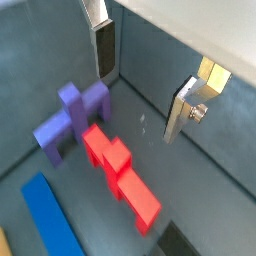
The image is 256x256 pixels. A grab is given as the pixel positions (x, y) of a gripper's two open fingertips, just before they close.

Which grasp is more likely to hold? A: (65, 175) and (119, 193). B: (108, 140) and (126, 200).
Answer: B

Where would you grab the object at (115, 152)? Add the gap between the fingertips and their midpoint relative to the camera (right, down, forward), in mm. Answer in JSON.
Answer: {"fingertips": [[99, 183], [131, 148]], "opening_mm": 68, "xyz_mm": [-13, 43, 250]}

